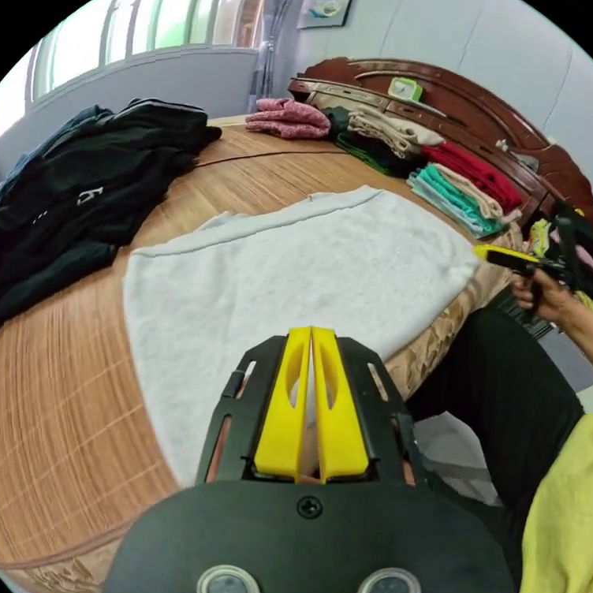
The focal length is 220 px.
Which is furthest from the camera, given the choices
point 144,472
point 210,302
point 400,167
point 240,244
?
point 400,167

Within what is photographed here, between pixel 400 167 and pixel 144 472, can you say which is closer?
pixel 144 472

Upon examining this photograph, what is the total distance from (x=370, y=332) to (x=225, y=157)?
96.8cm

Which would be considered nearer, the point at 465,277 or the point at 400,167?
the point at 465,277

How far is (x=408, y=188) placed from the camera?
977 millimetres

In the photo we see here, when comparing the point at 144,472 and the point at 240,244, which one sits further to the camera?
the point at 240,244

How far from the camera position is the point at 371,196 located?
69.1 centimetres

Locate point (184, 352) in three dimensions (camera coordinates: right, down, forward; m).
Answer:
(-0.155, 0.072, 0.279)

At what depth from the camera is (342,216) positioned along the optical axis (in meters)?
0.587

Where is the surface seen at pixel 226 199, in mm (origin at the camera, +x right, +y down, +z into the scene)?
(-210, -297, 638)

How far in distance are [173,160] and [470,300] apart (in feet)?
3.480

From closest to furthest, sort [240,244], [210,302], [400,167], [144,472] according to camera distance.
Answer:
[144,472] → [210,302] → [240,244] → [400,167]

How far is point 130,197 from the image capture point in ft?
1.659

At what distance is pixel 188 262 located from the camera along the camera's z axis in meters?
0.399

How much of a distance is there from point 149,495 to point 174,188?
0.836 m

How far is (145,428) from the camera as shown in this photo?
0.238m

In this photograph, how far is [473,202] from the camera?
2.400 ft

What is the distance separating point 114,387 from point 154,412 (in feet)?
0.419

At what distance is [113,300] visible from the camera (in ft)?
1.219

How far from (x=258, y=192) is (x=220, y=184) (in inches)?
5.91

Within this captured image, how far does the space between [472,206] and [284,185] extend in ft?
2.574

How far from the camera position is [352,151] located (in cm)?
115.8

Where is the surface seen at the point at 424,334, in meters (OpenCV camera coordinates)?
(0.263, 0.071, 0.407)
